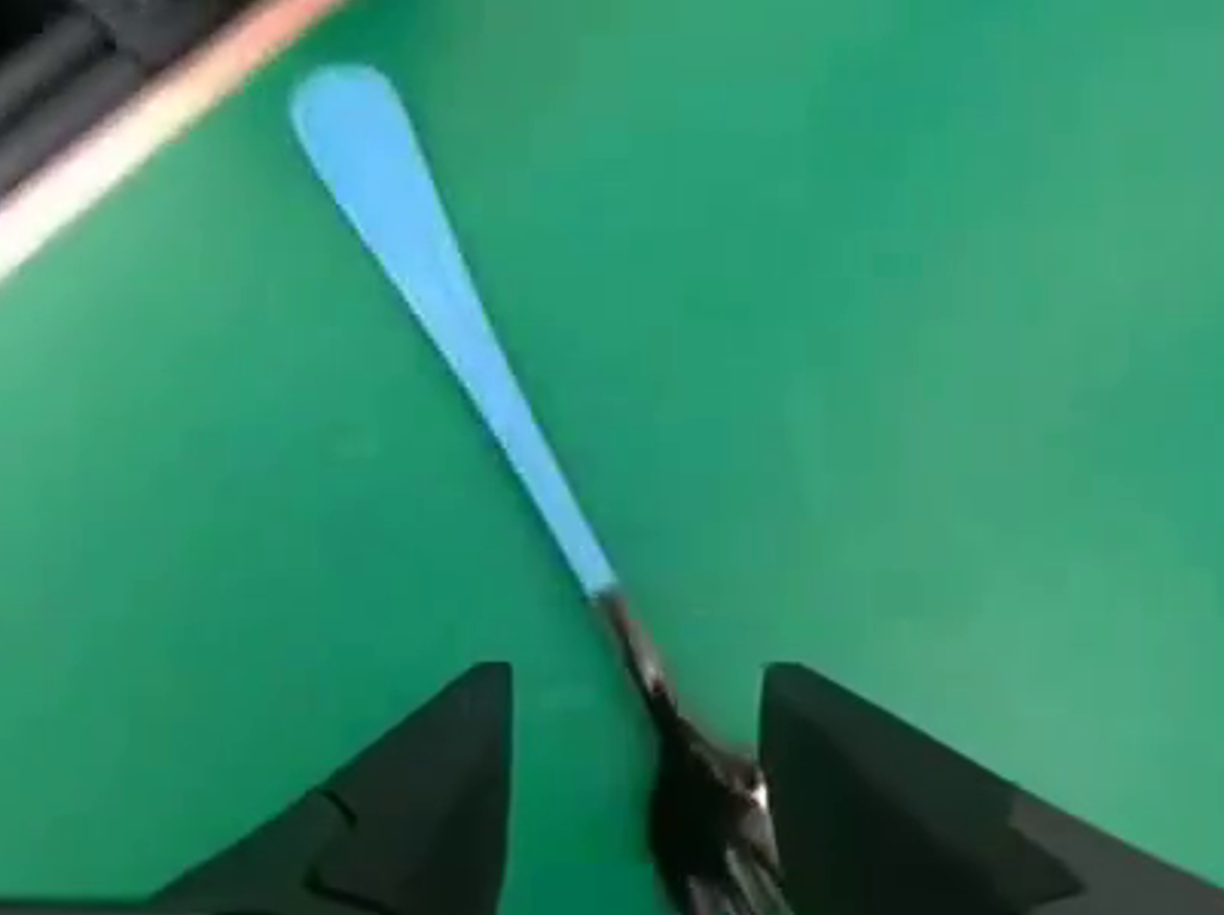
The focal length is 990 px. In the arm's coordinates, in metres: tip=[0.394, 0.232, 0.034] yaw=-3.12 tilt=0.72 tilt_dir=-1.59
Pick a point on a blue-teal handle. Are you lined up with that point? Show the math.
Blue-teal handle: pixel (352, 120)
Where the gripper would land if lowered straight down: (614, 748)
Offset right in the picture ≈ -0.044 m
Offset up in the picture ≈ 0.107 m
Picture right, in the arm's axes = (cos(yaw), sin(yaw)) = (cos(-3.12), sin(-3.12)) = (-1.000, -0.022)
Picture up, in the arm's axes = (-sin(yaw), cos(yaw)) = (0.022, -1.000)
Move = offset right × picture right + offset up × picture up = -0.044 × (-1.000, -0.022) + 0.107 × (0.022, -1.000) = (0.046, -0.106) m
Goal = tip + move = (0.394, 0.232) + (0.046, -0.106) = (0.440, 0.126) m
Distance to move = √(0.046² + (-0.106)²) = 0.116 m
Lined up (within 0.02 m)? 0.116 ≥ 0.02, so no
